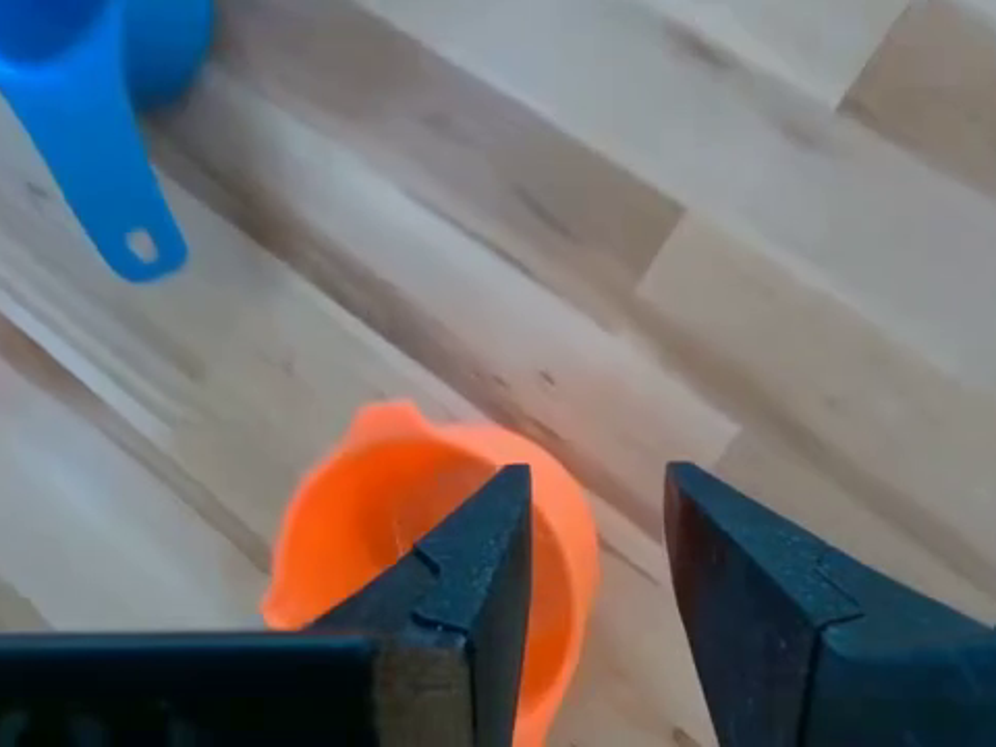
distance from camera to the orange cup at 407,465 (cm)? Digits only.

19.1

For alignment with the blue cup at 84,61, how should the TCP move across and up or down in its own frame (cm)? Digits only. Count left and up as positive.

+14.7, +7.4

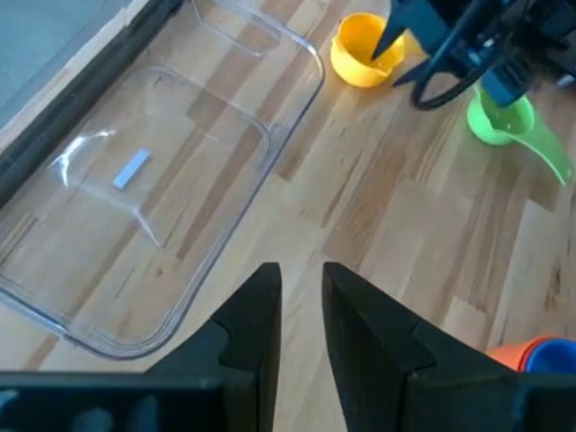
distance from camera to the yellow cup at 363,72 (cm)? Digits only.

43.4

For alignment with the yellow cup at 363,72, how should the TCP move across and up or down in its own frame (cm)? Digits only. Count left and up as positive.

-8.5, +3.3

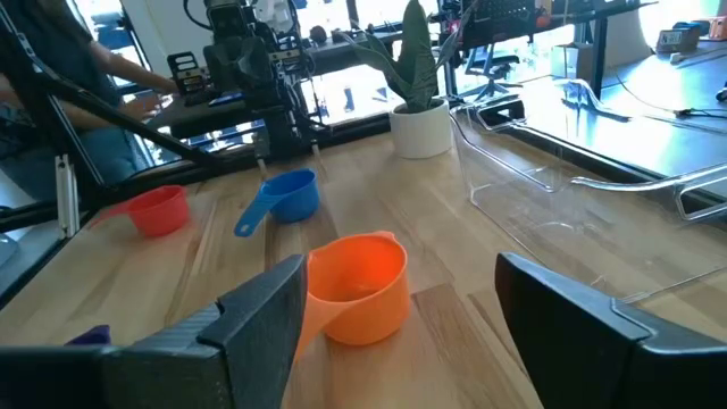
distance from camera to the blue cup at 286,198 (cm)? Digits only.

45.9

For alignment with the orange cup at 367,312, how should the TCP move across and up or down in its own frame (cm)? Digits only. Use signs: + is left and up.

+1.3, -10.6

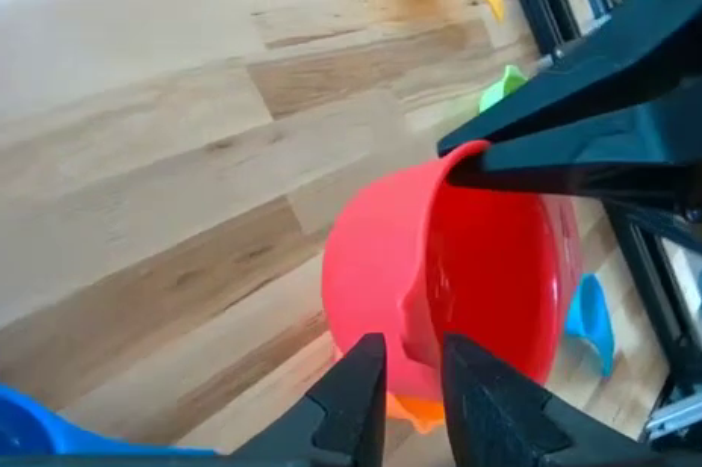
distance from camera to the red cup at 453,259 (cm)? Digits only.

17.4

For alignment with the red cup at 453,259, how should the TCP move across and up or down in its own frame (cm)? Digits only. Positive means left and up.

-1.8, +0.0

